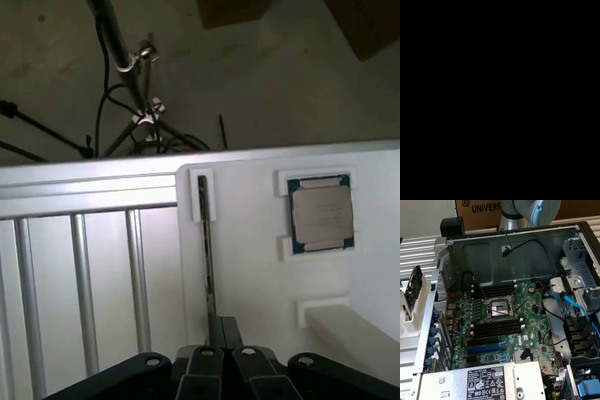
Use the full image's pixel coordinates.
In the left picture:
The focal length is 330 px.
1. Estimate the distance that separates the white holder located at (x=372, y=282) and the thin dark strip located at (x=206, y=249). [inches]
5.2 inches
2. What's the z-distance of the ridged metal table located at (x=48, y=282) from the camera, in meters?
0.234 meters
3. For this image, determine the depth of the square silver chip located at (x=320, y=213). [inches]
8.9 inches
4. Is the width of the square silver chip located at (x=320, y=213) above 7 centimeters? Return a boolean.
False
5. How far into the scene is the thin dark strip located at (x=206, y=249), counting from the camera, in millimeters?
222 millimeters
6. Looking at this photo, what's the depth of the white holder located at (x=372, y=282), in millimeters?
245 millimeters
